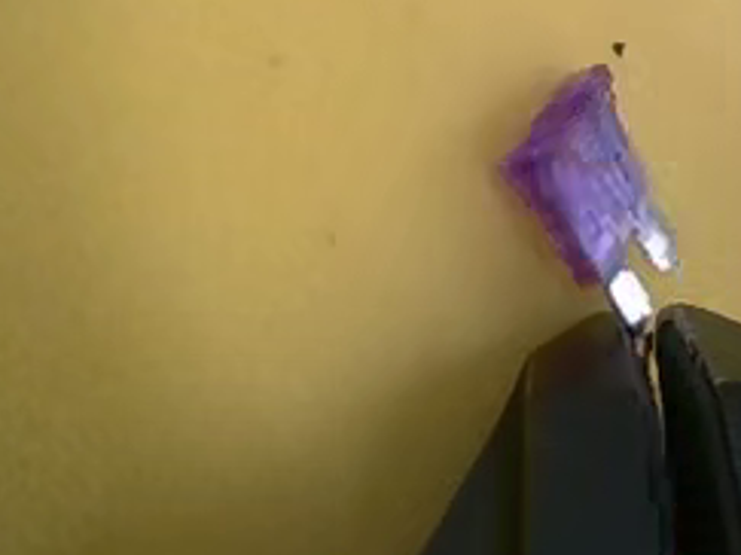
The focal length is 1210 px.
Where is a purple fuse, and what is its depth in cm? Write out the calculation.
Position in the image: (574, 169)
Opposite edges: (549, 103), (633, 329)
Size in pixels = sqrt((633 - 549)^2 + (329 - 103)^2) = 241 px
Physical size: about 2.1 cm
Depth = focal length * physical size / size in pixels = 1210 * 2.1 / 241 = 10.5 cm
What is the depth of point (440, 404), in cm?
9.1
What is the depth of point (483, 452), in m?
0.085
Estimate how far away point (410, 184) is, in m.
0.094
